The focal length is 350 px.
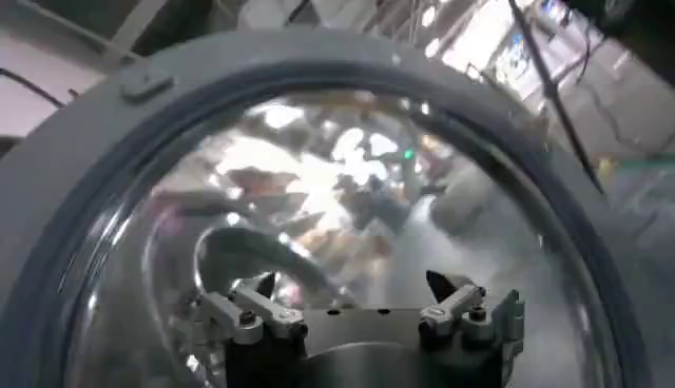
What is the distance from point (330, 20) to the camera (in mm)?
5492

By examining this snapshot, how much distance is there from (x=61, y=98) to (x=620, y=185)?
10.400 ft

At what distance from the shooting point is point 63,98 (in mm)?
2386

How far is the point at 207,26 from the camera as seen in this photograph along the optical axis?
4.586 meters

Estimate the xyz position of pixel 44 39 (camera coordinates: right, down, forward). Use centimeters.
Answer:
(-236.8, -128.2, 279.3)

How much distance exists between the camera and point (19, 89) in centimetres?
208.1

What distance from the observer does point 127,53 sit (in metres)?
3.663

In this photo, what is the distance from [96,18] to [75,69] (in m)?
0.925

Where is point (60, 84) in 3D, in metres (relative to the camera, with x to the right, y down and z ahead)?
(-2.004, -0.819, 2.490)

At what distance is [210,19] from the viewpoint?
4.554m

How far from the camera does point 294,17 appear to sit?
17.630ft

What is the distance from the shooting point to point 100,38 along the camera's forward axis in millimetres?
3438
